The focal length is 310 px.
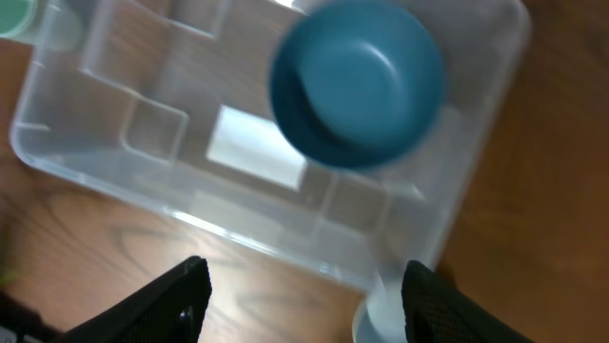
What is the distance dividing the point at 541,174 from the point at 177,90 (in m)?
0.477

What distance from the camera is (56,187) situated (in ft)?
1.356

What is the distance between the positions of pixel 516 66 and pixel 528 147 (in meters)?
0.102

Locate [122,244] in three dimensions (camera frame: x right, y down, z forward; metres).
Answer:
(-0.243, 0.100, 0.415)

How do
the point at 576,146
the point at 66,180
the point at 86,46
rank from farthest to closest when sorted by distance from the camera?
the point at 66,180 → the point at 576,146 → the point at 86,46

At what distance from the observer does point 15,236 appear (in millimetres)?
420

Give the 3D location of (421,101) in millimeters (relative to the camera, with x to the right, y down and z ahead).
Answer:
(118, -68, 305)

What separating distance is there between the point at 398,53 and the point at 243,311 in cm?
36.8

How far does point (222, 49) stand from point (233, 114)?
0.276 ft

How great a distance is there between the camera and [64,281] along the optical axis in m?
0.421

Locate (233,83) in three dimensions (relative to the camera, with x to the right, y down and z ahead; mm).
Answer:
(-87, -111, 393)

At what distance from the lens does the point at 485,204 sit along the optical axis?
15.41 inches

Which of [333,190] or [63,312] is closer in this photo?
[333,190]

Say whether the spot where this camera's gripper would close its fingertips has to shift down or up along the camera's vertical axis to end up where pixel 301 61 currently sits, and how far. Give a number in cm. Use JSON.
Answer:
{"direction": "up", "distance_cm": 14.5}

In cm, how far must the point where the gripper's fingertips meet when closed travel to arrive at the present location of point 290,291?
33.8

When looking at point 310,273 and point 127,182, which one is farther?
point 310,273

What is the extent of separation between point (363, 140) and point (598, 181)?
30.9cm

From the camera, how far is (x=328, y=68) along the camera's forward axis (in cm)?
32.8

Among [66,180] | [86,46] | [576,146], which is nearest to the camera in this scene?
[86,46]

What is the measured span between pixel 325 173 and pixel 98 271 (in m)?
0.337

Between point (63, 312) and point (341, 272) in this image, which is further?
point (63, 312)

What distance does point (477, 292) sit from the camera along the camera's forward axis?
399 millimetres

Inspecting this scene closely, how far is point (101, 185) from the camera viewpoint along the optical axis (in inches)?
10.95

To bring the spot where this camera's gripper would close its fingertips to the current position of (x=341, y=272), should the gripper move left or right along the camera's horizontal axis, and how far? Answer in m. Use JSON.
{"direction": "right", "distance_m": 0.040}

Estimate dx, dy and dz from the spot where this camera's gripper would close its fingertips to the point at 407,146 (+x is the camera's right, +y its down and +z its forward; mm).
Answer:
(103, -58, 205)

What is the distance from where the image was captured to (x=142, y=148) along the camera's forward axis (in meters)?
0.405

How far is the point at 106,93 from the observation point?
1.326ft
